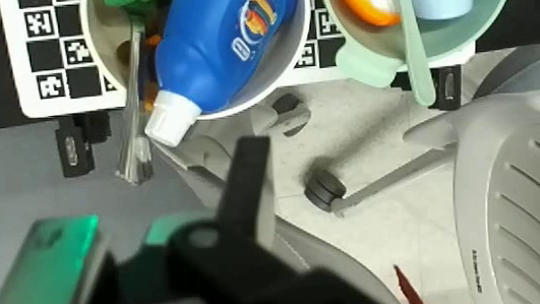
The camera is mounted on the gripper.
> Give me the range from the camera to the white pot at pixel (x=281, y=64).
49.2 centimetres.
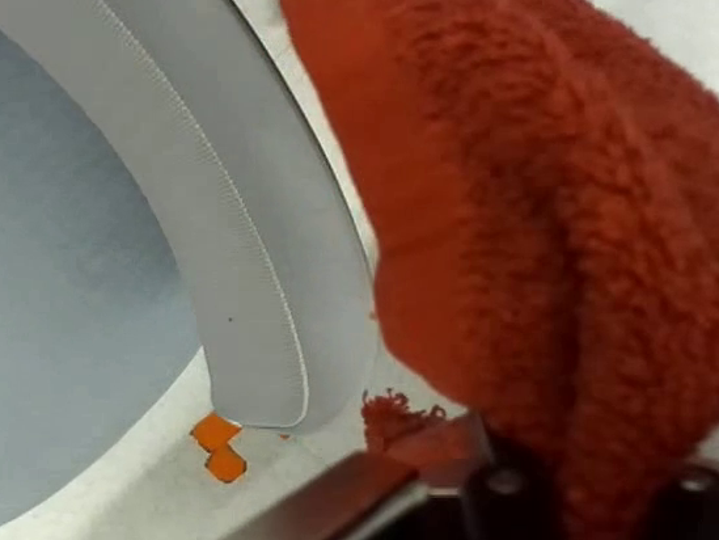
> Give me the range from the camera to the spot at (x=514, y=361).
14.4 centimetres.
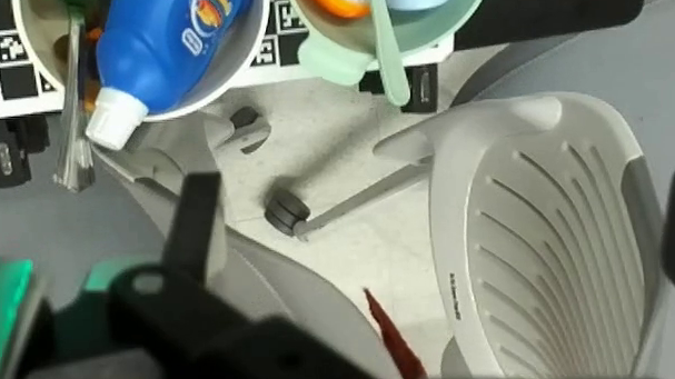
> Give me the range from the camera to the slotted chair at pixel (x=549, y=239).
78.3 centimetres.
